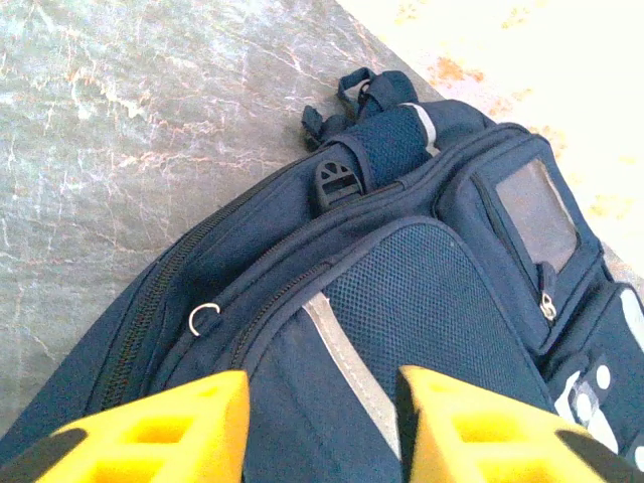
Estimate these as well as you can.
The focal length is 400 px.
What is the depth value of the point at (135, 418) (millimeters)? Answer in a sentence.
From the look of it, the point at (135, 418) is 72 mm from the camera.

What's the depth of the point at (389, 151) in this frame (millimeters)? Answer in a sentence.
The camera sees the point at (389, 151) at a depth of 240 mm.

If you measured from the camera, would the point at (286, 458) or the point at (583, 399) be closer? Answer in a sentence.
For the point at (286, 458) versus the point at (583, 399), closer to the camera is the point at (286, 458).

